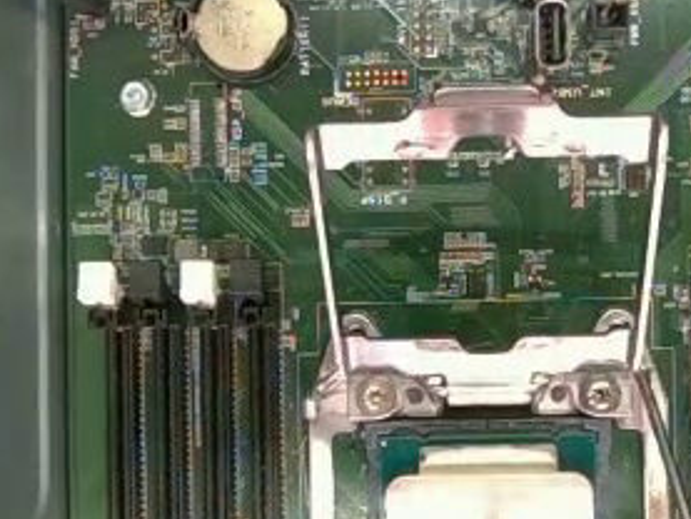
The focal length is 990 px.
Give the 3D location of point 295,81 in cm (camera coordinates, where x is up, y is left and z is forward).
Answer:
(3.9, 1.0, 21.5)

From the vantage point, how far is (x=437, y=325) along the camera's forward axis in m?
0.211

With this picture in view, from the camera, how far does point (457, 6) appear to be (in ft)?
0.693

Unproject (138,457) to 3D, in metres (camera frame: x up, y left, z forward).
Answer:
(-0.042, 0.043, 0.215)

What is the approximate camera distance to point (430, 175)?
0.693 feet

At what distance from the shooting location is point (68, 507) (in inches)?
8.67

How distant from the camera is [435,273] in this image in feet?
0.693

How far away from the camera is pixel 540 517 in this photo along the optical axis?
0.656ft

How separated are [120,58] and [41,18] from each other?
0.018m

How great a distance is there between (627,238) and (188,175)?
3.75 inches

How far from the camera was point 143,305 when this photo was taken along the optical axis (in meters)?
0.205

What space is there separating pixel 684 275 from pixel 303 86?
9.1 centimetres

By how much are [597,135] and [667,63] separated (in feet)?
0.073

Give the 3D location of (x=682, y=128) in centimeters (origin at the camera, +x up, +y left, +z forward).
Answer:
(2.8, -7.1, 20.4)

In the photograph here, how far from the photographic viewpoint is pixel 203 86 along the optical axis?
218mm

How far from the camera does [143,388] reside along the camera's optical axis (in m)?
0.217

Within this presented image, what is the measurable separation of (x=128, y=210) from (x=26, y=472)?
58 mm

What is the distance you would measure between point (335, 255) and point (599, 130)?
0.204 feet
